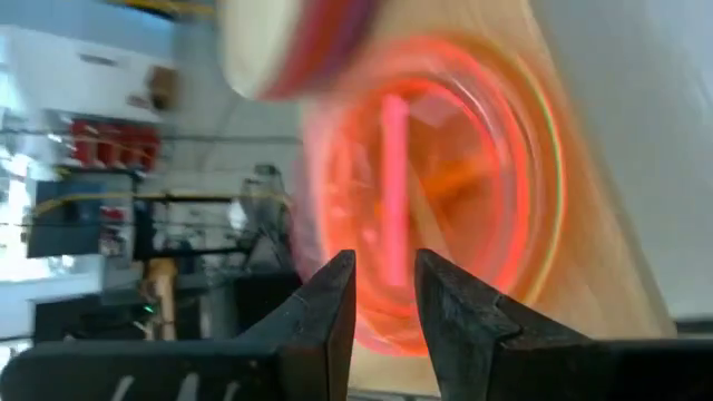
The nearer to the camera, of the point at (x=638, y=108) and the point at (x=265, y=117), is the point at (x=638, y=108).
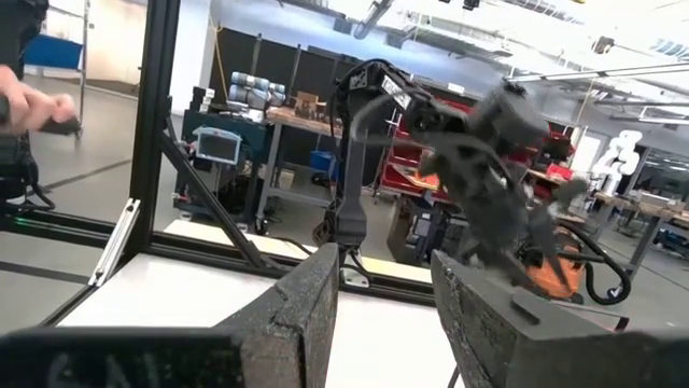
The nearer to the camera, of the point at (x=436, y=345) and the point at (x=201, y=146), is the point at (x=436, y=345).
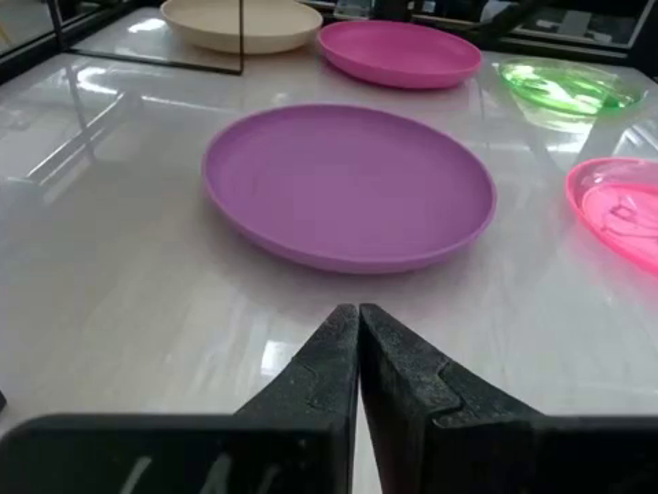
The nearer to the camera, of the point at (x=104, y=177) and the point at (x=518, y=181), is the point at (x=104, y=177).
